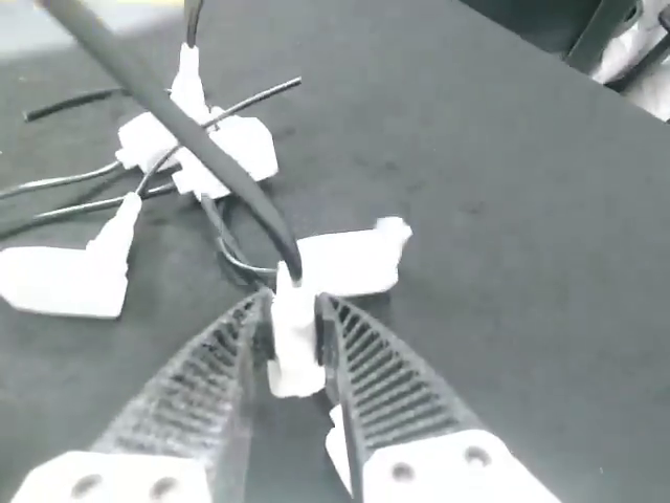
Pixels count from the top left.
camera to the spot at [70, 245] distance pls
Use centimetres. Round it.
26 cm
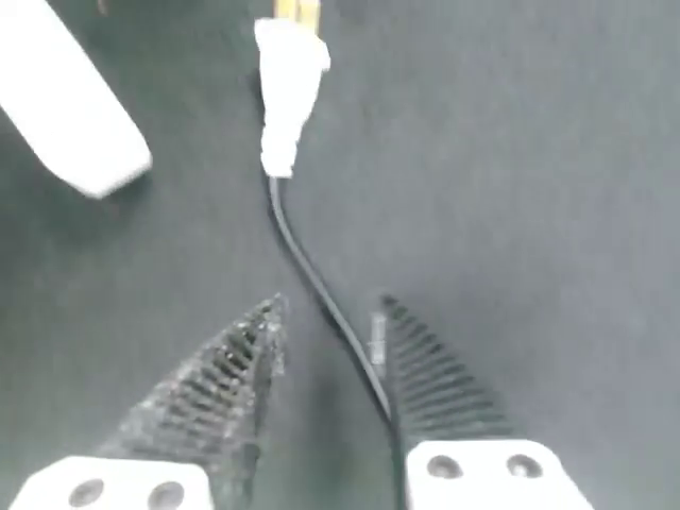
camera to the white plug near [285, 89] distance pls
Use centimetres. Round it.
15 cm
